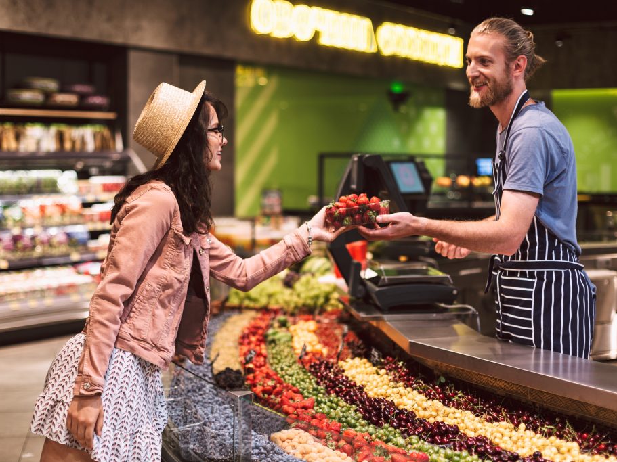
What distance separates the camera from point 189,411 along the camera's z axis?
9.98ft

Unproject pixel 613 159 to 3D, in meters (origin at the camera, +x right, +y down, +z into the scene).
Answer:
(5.80, -1.35, 13.42)

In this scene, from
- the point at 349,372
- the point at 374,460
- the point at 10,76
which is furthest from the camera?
the point at 10,76

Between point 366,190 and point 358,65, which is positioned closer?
point 366,190

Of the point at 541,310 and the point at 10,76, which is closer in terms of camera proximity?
the point at 541,310

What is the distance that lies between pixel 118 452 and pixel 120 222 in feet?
2.22

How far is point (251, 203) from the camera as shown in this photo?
10461 mm

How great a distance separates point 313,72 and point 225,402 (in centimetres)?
886

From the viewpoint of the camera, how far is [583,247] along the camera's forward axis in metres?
5.98

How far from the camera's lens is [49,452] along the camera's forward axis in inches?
82.7

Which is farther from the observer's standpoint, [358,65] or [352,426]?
[358,65]

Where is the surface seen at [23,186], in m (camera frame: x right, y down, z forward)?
(-2.83, -0.44, 7.01)

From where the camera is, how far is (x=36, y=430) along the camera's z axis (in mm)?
2116

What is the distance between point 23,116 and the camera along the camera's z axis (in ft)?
25.0

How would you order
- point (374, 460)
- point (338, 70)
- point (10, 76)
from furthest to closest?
point (338, 70), point (10, 76), point (374, 460)

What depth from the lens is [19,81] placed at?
7.35 meters

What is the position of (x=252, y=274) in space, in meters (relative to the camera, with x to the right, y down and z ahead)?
(-0.20, 0.16, 2.53)

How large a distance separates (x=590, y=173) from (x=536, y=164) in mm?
12270

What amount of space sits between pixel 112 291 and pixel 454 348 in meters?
1.30

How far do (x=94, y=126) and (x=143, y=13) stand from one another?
4.68ft

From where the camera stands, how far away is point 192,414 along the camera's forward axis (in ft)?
9.88

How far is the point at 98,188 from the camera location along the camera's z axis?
751 cm

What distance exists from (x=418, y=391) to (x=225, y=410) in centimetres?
79
